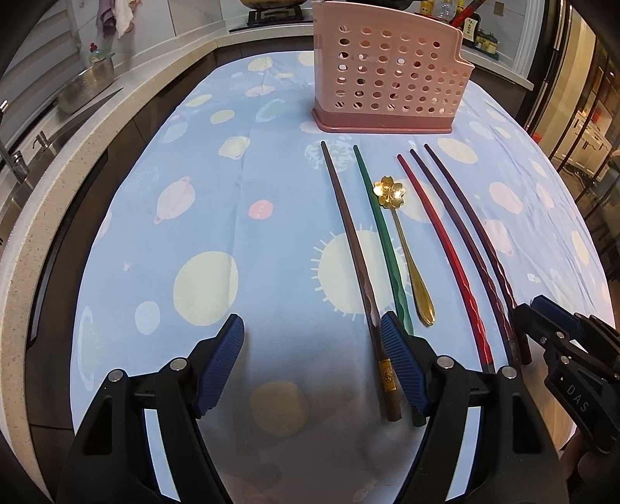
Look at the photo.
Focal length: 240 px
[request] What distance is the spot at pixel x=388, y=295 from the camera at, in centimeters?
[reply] 14.8
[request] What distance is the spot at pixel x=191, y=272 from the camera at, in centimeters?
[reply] 15.7
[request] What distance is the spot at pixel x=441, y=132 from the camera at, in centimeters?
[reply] 24.6
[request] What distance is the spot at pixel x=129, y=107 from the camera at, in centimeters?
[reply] 26.2
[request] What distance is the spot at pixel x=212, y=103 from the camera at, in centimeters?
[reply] 28.9
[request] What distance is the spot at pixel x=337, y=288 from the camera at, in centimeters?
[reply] 15.1
